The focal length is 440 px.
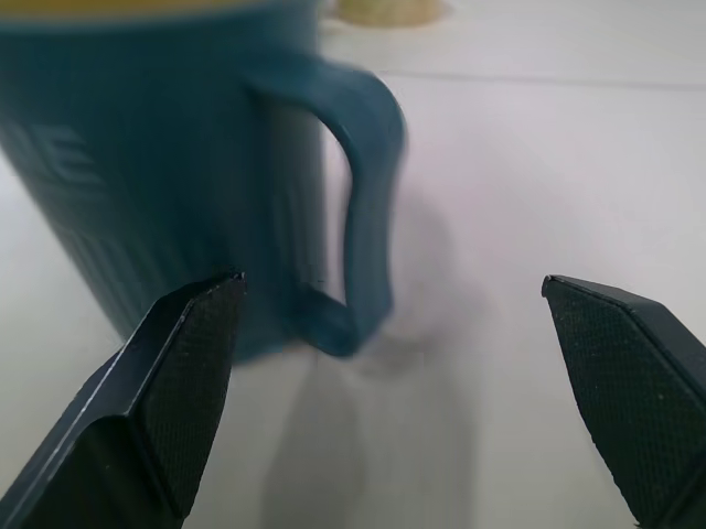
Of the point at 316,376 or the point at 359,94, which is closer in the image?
the point at 359,94

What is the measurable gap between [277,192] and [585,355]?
2.86 inches

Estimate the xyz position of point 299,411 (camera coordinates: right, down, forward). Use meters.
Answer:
(-0.013, 0.041, 0.119)

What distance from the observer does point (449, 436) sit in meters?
0.11

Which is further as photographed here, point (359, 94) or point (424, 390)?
point (424, 390)

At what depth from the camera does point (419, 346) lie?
13.5 cm

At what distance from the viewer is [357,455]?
11.1 centimetres

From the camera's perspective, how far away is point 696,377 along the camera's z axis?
6.0 cm

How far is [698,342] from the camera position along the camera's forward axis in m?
0.07

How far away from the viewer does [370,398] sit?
12.3 cm

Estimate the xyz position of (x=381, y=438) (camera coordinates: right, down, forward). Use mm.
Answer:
(9, 46, 115)

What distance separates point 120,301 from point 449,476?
94mm

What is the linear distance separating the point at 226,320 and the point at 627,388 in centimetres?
7.2

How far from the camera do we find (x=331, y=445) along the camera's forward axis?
11.3 cm

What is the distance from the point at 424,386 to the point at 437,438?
0.050ft

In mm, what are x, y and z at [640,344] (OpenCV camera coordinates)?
(46, 13, 68)

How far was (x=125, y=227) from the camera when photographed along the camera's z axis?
0.09m

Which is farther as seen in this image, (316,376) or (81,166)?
(316,376)

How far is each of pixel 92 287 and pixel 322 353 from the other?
67mm

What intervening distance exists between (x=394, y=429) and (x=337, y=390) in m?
0.02

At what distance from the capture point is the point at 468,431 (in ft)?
0.38
